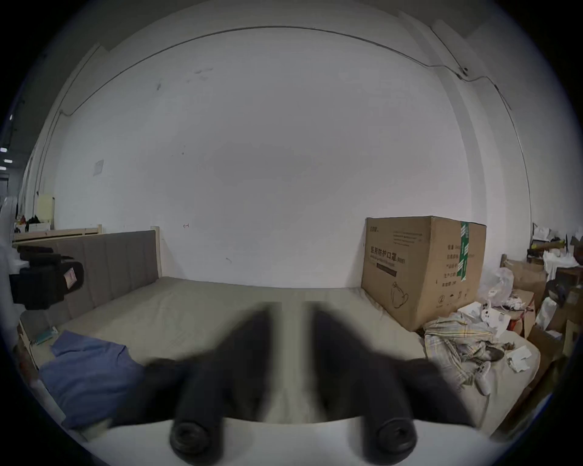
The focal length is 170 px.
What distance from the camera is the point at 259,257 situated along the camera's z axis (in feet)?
3.620

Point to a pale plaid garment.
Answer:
[457, 343]

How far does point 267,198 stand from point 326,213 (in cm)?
39.2

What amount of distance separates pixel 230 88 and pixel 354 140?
1068 millimetres

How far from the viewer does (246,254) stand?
1099mm

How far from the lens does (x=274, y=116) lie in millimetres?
1040

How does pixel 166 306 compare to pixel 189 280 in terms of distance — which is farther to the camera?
pixel 189 280

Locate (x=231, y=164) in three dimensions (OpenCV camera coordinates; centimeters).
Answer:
(-40.3, -46.2, 105.8)

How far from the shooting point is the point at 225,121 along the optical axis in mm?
1031

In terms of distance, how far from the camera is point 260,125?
3.422 feet

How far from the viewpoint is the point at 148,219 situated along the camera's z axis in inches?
41.43

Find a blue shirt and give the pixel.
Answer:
(91, 375)

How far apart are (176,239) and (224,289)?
0.521 metres

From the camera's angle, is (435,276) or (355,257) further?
(355,257)

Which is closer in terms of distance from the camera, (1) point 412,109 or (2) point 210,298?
(2) point 210,298

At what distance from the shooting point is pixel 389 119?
103.7cm

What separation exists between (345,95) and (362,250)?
47.47 inches

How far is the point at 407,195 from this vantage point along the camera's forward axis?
1089mm

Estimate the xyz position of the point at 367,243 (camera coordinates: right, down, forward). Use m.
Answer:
(0.520, 0.070, 1.106)
